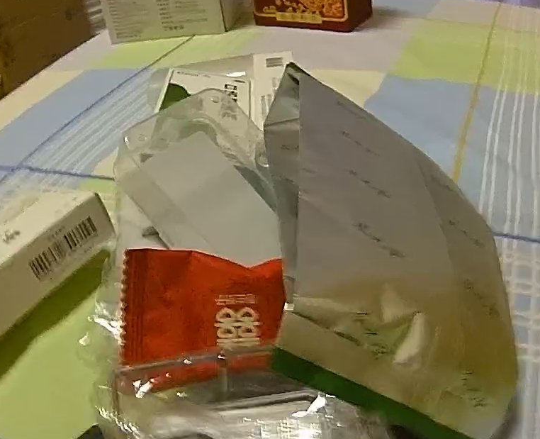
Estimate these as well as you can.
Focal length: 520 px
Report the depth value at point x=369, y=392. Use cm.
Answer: 11.7 cm.
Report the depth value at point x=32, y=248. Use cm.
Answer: 20.7 cm.
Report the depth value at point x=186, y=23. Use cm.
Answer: 51.6 cm.
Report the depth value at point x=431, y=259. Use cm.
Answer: 14.9 cm.
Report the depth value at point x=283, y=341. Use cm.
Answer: 11.1 cm.
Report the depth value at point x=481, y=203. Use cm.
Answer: 25.2 cm.
